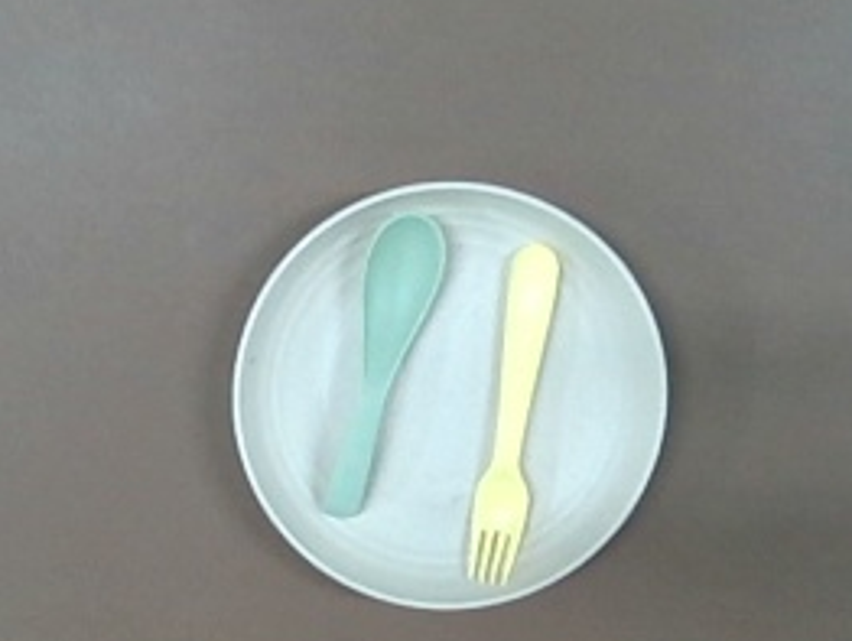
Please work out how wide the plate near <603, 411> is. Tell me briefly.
Around 201 mm, I'd say.

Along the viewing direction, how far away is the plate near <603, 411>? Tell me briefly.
593 mm.

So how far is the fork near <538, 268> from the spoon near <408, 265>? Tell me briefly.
~60 mm

